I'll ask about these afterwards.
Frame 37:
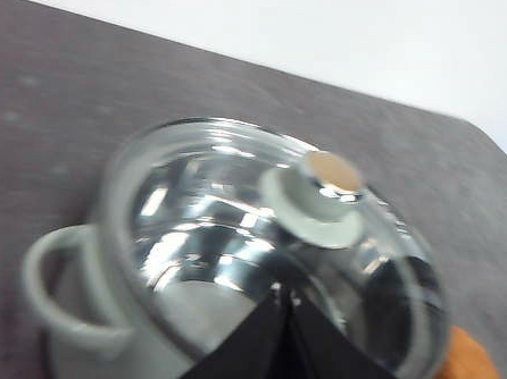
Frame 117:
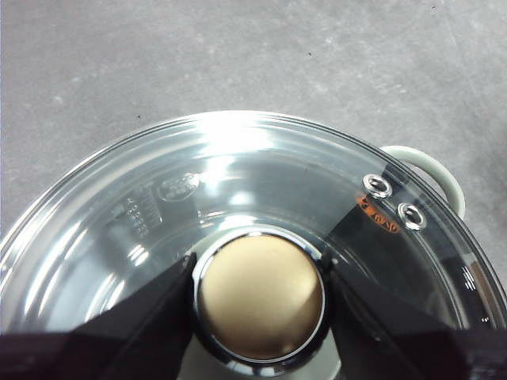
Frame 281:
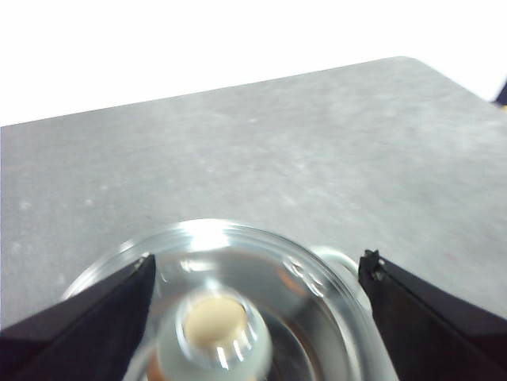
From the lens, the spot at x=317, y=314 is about 30.5 centimeters away.
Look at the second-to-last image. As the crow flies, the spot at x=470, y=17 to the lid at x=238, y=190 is 50.8 centimeters.
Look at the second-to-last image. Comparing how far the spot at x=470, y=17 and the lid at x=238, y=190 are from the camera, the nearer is the lid at x=238, y=190.
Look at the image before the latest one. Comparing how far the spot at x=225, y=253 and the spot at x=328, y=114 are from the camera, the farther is the spot at x=328, y=114.
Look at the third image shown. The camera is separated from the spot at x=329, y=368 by 29.6 centimeters.
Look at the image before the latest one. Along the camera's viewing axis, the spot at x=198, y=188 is 21.7 centimeters out.
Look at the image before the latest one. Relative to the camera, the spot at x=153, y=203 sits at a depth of 21.0 centimeters.
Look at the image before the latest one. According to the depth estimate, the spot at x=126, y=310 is 8.8 centimeters from the camera.
